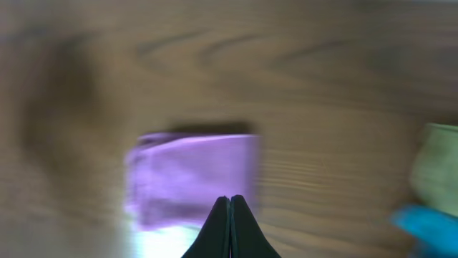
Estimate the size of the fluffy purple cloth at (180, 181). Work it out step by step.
Actual size ≈ 17.2 cm
Edges: (127, 181), (253, 181)
Size in pixels = 253 - 127 = 126 px
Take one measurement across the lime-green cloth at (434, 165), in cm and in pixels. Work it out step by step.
Actual size ≈ 10.7 cm
Edges: (434, 124), (434, 208)
Size in pixels = 208 - 124 = 84 px
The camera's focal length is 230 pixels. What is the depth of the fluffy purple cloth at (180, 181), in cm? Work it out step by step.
Distance from the camera = focal length * actual size / size in pixels = 230 * 17.2 / 126 = 31.4 cm
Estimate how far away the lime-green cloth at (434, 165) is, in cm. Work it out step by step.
Distance from the camera = focal length * actual size / size in pixels = 230 * 10.7 / 84 = 29.3 cm
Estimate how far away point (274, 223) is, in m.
0.305
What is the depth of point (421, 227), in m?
0.278
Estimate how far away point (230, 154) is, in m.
0.314
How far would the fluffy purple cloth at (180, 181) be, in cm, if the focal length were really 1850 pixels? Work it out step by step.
Distance from the camera = focal length * actual size / size in pixels = 1850 * 17.2 / 126 = 252.5 cm
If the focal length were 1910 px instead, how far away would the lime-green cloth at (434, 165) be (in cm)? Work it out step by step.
Distance from the camera = focal length * actual size / size in pixels = 1910 * 10.7 / 84 = 243.3 cm
